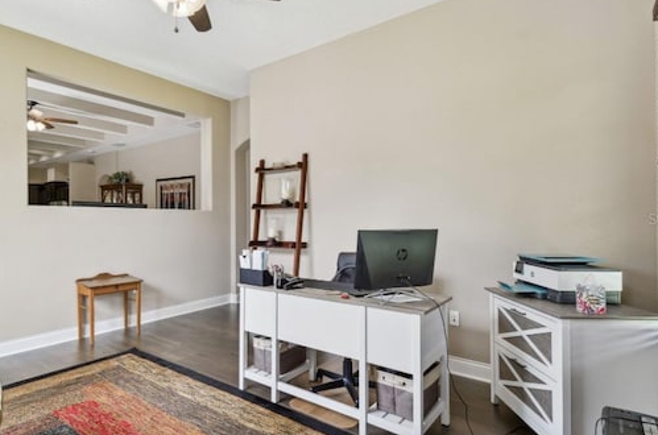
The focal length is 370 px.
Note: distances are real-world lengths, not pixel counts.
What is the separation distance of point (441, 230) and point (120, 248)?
3392mm

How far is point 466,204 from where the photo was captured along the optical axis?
3042mm

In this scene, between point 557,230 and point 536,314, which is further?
point 557,230

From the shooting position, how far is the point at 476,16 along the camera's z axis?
3.04 meters

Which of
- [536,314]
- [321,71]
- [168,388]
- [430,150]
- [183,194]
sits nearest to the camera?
[536,314]

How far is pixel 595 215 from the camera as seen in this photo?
8.55 ft

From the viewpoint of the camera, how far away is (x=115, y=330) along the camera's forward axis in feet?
12.7

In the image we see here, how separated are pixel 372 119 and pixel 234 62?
184 centimetres

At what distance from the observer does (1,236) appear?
10.2 ft

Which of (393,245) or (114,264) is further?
(114,264)

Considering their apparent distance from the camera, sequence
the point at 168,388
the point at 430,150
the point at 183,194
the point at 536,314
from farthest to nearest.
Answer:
the point at 183,194 → the point at 430,150 → the point at 168,388 → the point at 536,314

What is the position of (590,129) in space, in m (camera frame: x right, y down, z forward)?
(1.69, -0.57, 2.63)

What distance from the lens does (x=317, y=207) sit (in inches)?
154

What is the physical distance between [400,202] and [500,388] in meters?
1.58

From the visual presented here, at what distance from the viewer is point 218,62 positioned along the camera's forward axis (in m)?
4.16

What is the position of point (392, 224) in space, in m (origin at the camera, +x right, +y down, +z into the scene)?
(0.55, 0.07, 3.39)

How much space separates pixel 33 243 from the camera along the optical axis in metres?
3.31

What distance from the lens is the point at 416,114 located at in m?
3.29

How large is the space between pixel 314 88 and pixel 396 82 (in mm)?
912

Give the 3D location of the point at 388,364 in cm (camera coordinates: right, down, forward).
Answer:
(31, 79, 203)

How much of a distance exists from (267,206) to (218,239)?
55.7 inches

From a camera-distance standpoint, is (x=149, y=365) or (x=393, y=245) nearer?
(x=393, y=245)

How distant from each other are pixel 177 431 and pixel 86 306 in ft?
7.87
